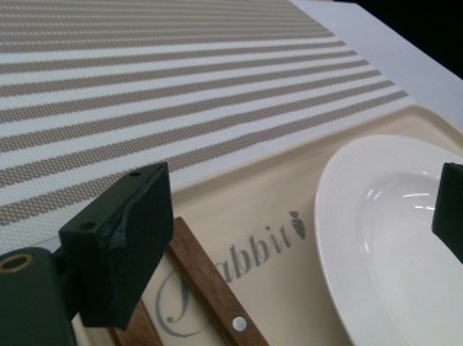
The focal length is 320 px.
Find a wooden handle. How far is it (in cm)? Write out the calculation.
Pixel: (229, 316)
Edge pixels: (198, 299), (224, 281)
Apparent span = √((224 − 198)² + (299 − 281)²) = 32 px
Physical span ≈ 1.4 cm
Distance from the camera = focal length × physical span / apparent span = 320 × 1.4 / 32 = 14.0 cm
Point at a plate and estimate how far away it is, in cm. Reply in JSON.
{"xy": [412, 303], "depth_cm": 19.1}
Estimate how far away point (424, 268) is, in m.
0.21
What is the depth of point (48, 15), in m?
0.26
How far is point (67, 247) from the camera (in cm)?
6.0
